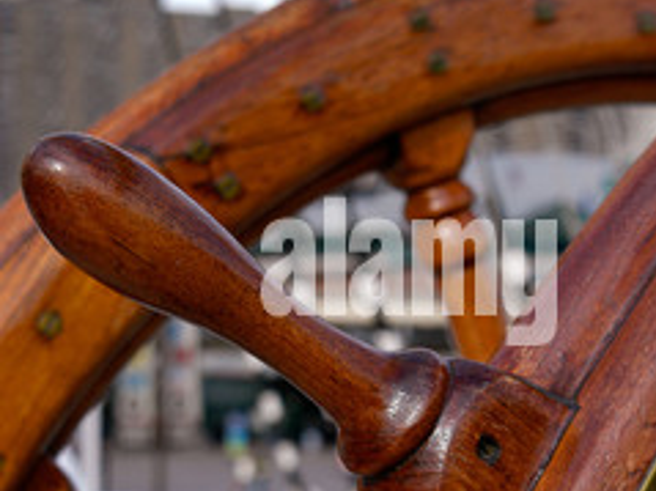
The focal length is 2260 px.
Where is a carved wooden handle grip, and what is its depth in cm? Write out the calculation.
Position in the image: (226, 294)
Edges: (28, 157), (424, 437)
Size in pixels = √((424 − 28)² + (437 − 157)²) = 485 px
Real size ≈ 17.0 cm
Distance from the camera = focal length × real size / size in pixels = 2260 × 17.0 / 485 = 79.2 cm
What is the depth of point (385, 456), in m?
0.81
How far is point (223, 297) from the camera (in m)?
0.80
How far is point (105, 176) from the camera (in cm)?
77.3
